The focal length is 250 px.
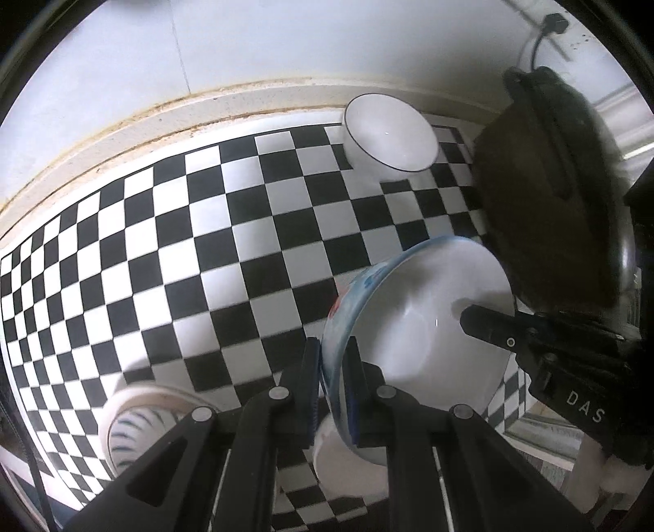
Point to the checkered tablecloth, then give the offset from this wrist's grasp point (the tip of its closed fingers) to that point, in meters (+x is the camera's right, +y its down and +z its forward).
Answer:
[229,254], offset (-0.106, -0.060, 0.120)

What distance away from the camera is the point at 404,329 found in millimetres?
160

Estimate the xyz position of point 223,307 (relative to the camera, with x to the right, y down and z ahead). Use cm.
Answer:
(-11.0, 3.1, 24.3)

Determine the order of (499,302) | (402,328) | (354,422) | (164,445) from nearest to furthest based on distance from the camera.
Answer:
(164,445), (354,422), (499,302), (402,328)

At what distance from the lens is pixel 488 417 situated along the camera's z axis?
304 mm

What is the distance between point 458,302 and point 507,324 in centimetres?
3.7

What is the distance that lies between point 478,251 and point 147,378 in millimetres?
333

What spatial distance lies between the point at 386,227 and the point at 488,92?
1.126 feet

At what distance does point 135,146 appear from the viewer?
0.751ft

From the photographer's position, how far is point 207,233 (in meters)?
0.247

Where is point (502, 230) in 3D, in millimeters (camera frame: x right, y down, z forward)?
(240, -66, 282)

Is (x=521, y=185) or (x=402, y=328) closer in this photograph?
(x=402, y=328)

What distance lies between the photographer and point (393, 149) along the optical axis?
0.952ft

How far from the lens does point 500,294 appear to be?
12.8 cm

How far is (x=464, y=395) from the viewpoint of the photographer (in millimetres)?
141

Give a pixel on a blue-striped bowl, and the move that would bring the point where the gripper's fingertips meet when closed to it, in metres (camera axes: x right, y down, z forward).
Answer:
[139,426], offset (-0.207, 0.126, 0.045)

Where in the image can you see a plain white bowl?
[348,463]

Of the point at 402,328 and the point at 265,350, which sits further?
the point at 265,350

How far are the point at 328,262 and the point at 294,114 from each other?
209 mm

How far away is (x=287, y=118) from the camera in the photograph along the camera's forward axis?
0.281 metres
